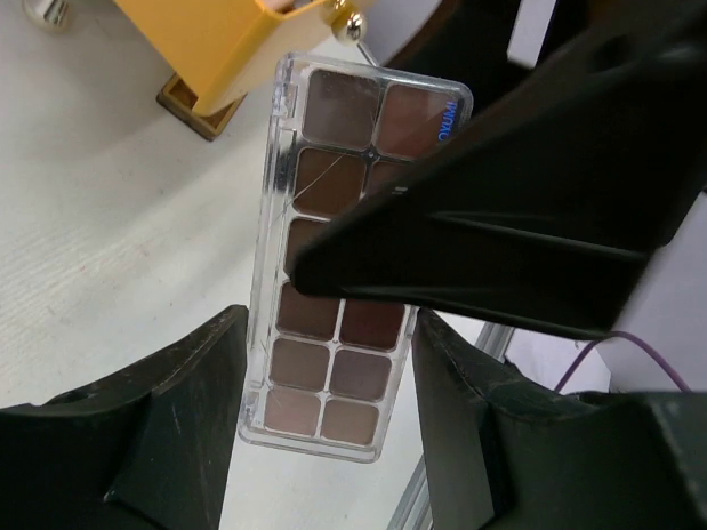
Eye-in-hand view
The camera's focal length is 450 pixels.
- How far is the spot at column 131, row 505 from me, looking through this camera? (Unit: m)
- It's about 0.070 m away.
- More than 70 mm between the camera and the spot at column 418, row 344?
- Yes.
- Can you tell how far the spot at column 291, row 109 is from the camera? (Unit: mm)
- The spot at column 291, row 109 sits about 120 mm away.
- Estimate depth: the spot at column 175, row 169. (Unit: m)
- 0.328 m or so.
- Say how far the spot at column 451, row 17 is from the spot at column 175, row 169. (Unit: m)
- I get 0.244 m.
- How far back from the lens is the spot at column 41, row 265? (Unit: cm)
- Maybe 25.6 cm.
